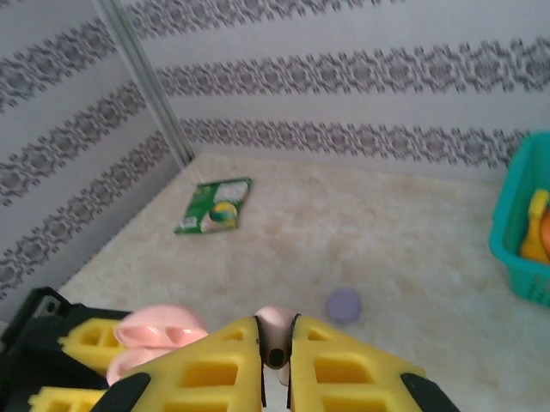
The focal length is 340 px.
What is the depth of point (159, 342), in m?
0.17
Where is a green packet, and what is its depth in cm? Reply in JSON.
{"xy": [212, 210], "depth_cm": 67.7}
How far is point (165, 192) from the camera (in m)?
0.83
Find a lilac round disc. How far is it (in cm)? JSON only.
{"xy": [345, 300], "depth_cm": 47.6}
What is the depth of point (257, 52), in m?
0.63
